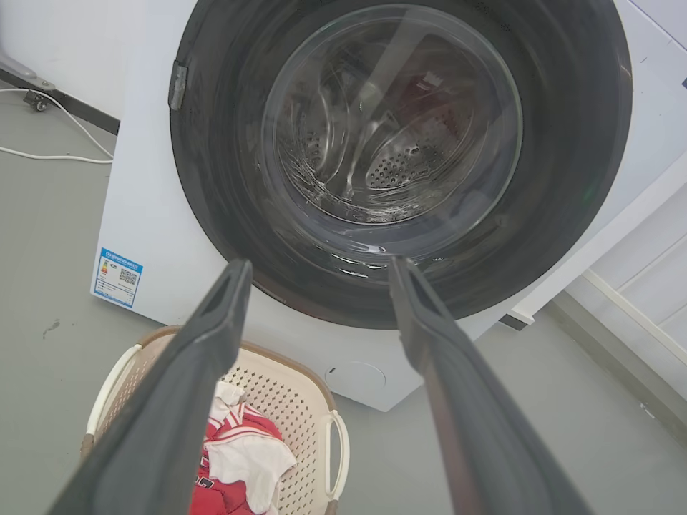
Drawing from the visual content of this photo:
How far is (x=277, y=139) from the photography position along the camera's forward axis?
446 mm

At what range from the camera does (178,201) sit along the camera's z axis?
475mm

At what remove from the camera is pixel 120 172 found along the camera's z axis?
455mm

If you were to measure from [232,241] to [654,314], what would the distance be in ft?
6.332

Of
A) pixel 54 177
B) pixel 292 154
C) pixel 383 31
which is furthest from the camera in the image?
pixel 54 177

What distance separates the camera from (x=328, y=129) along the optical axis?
45.7 cm

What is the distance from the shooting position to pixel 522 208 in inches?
16.85

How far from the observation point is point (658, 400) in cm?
146.4

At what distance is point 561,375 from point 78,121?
5.886ft

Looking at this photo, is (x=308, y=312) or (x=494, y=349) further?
(x=494, y=349)

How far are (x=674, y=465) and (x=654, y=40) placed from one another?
5.053ft

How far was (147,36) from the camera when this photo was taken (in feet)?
1.179

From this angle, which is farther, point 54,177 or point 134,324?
point 54,177

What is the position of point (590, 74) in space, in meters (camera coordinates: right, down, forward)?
(0.233, -0.173, 0.330)

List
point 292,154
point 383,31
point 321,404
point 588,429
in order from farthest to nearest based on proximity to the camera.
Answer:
point 588,429
point 321,404
point 292,154
point 383,31

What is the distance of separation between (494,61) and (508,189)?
14.5cm

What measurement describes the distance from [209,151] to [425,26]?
27.6 centimetres

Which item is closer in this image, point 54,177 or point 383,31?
point 383,31

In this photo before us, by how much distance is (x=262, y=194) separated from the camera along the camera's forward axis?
455mm

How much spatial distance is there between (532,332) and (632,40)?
128.6cm

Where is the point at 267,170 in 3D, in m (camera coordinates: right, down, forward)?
(-0.101, -0.115, 0.458)

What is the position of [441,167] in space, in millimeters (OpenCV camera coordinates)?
(129, -119, 467)

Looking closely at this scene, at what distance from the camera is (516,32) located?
0.327m
